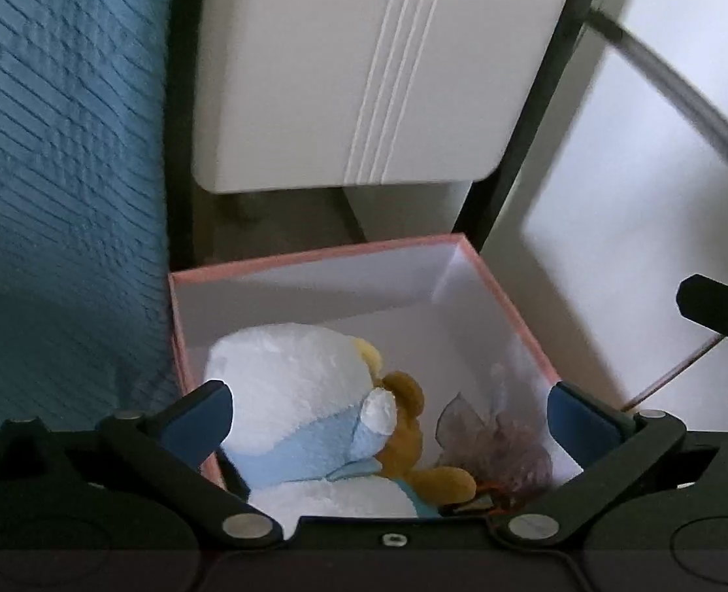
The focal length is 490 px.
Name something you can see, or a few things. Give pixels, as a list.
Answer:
- brown plush [406,430]
- pink box [517,326]
- white-and-blue plush [298,417]

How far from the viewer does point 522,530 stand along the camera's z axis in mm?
60

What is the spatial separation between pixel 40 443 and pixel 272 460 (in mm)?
204

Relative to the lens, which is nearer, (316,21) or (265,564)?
(265,564)

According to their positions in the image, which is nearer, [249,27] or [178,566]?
[178,566]

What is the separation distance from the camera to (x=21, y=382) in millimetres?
380

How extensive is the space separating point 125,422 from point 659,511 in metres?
0.099

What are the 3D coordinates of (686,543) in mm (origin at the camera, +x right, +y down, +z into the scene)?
(42, 34, 48)

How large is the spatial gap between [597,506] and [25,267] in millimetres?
406

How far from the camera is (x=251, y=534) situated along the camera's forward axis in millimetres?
61

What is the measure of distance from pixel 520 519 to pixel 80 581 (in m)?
0.062

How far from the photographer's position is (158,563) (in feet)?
0.168

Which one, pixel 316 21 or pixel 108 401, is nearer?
pixel 316 21

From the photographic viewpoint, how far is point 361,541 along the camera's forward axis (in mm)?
63

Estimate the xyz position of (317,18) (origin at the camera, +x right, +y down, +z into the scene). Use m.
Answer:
(-0.034, -0.184, 0.289)

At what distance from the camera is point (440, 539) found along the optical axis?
62mm

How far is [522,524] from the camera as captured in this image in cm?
6.2

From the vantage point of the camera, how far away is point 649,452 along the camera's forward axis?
0.250ft
